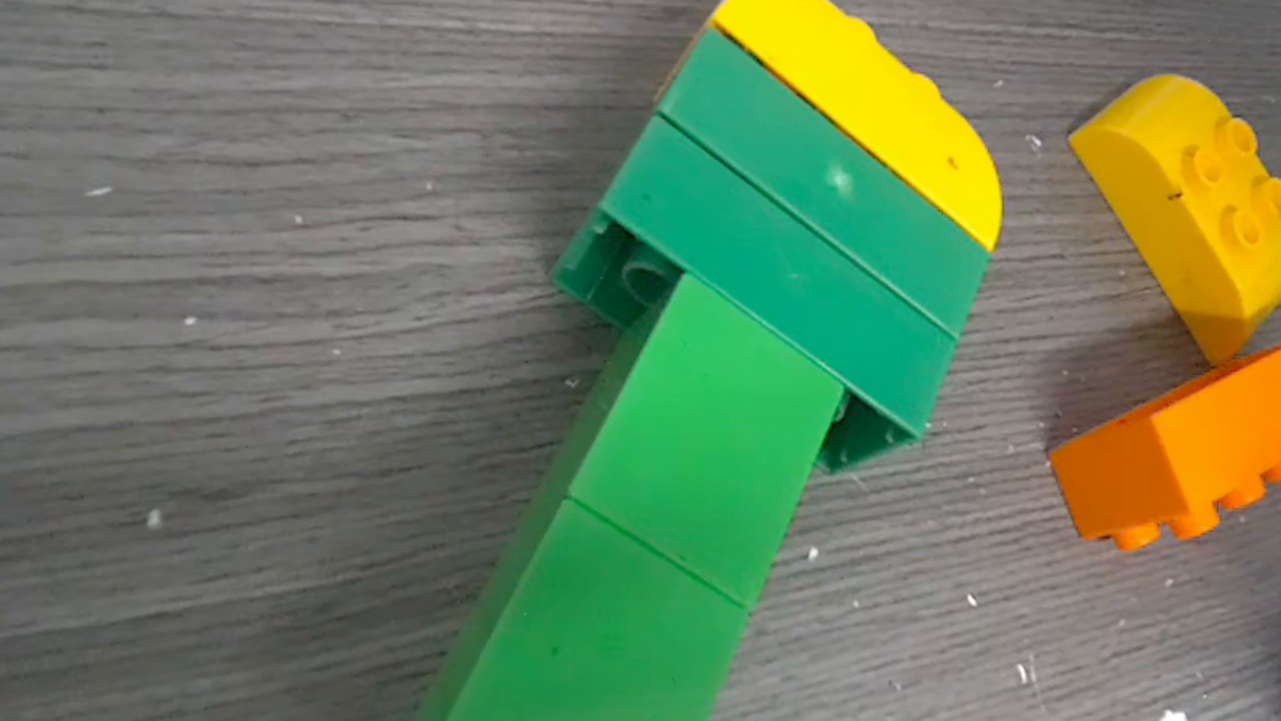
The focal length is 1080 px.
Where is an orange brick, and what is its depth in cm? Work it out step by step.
Pixel: (1187, 459)
Edges: (1185, 386), (1244, 505)
Size in the image = √((1244 − 1185)² + (505 − 386)²) = 133 px
Physical size ≈ 2.5 cm
Distance = focal length × physical size ÷ size in the image = 1080 × 2.5 ÷ 133 = 20.3 cm
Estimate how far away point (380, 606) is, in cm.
16.1
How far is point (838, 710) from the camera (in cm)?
19.1
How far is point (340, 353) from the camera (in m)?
0.17
